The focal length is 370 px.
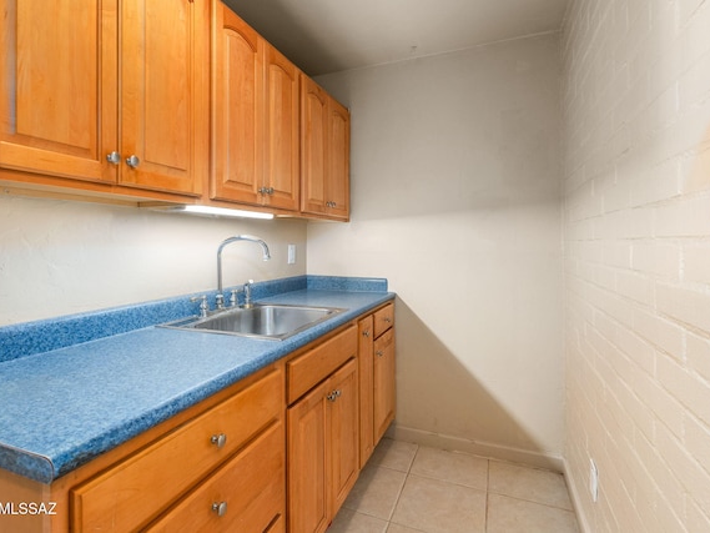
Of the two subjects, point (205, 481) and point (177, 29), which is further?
point (177, 29)

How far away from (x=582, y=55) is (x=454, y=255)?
3.67ft

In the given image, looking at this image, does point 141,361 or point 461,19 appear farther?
point 461,19

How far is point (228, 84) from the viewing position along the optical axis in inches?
54.1

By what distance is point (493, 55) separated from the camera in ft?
7.15

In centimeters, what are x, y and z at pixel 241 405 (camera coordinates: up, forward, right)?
(-36, 97, -30)

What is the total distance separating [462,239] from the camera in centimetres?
226

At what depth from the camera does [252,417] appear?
1.02 m

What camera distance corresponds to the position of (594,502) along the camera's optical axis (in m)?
1.44

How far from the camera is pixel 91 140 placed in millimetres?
935

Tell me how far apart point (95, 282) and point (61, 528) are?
88 cm

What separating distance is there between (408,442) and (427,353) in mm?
574

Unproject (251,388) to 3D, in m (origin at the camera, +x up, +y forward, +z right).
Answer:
(-0.33, 1.02, -0.28)

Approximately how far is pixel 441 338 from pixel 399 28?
1767 millimetres

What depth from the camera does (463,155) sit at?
7.37 feet

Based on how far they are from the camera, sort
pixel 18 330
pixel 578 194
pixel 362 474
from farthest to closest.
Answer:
pixel 362 474 > pixel 578 194 > pixel 18 330

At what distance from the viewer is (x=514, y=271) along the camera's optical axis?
2159 millimetres

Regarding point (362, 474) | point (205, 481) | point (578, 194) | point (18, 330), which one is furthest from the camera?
point (362, 474)

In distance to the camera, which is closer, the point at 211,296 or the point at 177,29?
the point at 177,29

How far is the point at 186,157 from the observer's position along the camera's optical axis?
1209 millimetres

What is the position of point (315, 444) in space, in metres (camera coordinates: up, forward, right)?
(-0.65, 1.37, -0.15)

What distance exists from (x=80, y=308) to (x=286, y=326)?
2.93 ft

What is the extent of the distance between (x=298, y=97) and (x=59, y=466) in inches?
68.7
